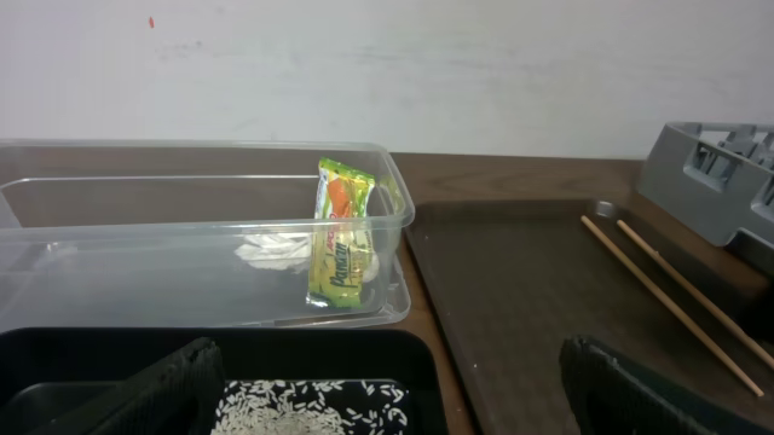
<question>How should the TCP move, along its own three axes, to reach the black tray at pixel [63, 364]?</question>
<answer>Left by 0.202 m, then down by 0.116 m, then forward by 0.106 m.</answer>
